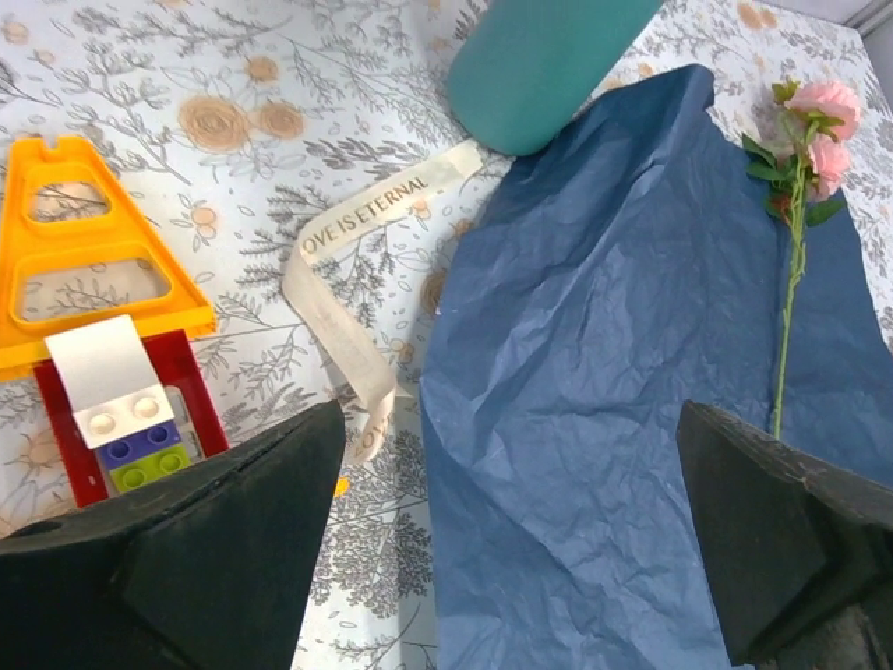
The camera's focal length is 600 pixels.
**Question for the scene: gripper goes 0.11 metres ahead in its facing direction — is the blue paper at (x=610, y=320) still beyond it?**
yes

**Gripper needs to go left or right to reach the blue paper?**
right

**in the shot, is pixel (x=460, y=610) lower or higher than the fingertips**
lower

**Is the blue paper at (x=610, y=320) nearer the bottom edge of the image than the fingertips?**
no

